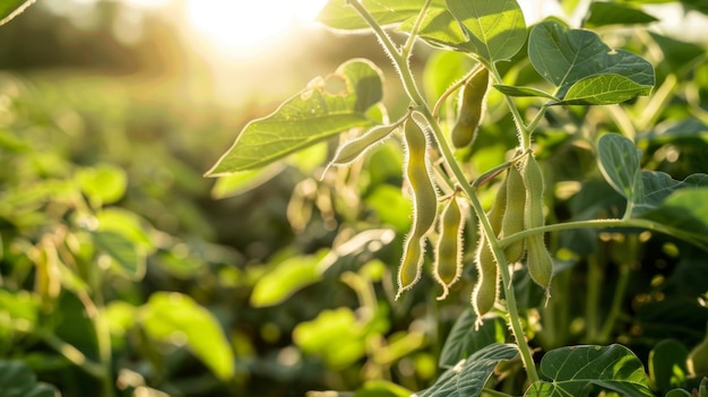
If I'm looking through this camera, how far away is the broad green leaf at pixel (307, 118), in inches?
15.7
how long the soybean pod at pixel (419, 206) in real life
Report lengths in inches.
1.9
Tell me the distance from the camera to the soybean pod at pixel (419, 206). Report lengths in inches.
14.1
